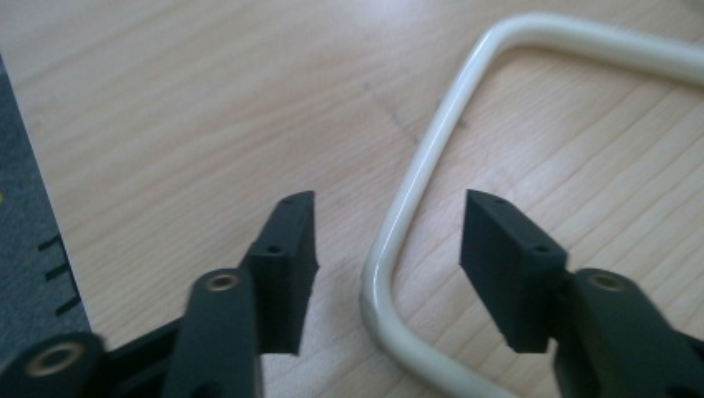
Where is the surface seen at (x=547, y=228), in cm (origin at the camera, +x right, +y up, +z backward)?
(7.2, -1.1, -13.3)

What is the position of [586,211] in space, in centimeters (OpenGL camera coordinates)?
(8.7, -0.5, -13.3)

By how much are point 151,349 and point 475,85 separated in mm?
152

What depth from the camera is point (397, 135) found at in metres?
0.156

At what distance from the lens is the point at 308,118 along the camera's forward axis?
0.165 m

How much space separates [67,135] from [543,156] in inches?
8.75

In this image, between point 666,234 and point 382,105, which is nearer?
point 666,234

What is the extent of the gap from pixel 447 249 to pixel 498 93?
77 mm

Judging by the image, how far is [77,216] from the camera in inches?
6.18

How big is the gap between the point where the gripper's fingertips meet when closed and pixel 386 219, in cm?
2.2

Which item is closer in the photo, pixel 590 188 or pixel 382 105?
pixel 590 188

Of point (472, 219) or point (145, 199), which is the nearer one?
point (472, 219)

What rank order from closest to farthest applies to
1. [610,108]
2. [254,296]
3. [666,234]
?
1. [254,296]
2. [666,234]
3. [610,108]

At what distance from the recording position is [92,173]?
0.545ft

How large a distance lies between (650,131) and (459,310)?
108 mm

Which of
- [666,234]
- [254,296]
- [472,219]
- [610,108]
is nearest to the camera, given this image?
[254,296]

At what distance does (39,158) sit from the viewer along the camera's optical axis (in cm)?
17.3

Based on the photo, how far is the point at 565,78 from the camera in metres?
0.159

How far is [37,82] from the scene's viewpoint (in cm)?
19.7

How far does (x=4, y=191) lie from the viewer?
994 millimetres

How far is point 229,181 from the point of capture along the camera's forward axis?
15.6cm

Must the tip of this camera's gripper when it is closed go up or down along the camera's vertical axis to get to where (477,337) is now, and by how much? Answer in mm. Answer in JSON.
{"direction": "down", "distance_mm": 38}

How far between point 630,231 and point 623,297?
86 mm

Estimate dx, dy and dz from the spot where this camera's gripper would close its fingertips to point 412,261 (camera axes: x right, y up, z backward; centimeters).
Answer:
(1.2, -1.5, -1.9)

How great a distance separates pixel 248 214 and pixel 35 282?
1.049 metres

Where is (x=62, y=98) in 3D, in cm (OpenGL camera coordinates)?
(-15.4, 5.3, -19.0)

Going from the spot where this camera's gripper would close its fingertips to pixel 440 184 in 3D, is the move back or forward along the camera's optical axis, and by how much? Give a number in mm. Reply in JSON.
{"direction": "forward", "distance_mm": 31}
